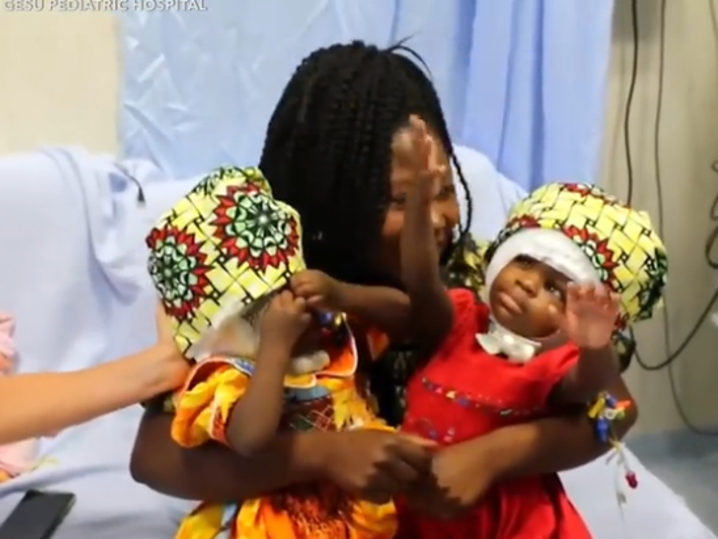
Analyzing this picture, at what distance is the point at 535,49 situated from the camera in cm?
185

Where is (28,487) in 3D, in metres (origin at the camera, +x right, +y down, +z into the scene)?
(-0.45, 0.29, 1.44)

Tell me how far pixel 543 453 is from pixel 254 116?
0.94m

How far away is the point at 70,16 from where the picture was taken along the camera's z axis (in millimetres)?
1686

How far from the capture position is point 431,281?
1.02 meters

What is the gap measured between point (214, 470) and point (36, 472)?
51cm

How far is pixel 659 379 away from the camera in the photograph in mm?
2349

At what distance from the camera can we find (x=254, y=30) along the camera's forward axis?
1.75 m

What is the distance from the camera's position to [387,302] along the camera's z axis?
1.06m

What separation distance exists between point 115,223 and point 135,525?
1.68ft

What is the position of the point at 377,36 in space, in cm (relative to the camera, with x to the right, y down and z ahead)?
(3, -40, 185)

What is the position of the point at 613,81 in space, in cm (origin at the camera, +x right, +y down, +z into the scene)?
(49, -36, 206)

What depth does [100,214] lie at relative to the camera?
5.38ft

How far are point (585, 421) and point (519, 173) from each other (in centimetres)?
89

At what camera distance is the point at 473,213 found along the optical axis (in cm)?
170

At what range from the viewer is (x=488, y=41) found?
186cm

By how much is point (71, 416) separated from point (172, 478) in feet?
0.46

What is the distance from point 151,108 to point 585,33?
0.74 meters

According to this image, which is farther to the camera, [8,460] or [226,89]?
[226,89]

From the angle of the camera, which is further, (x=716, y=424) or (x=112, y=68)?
(x=716, y=424)

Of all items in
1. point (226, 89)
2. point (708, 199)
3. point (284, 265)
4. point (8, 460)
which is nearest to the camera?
point (284, 265)

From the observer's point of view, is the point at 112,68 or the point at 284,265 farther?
the point at 112,68

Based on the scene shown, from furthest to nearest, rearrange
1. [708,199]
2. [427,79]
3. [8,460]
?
1. [708,199]
2. [8,460]
3. [427,79]
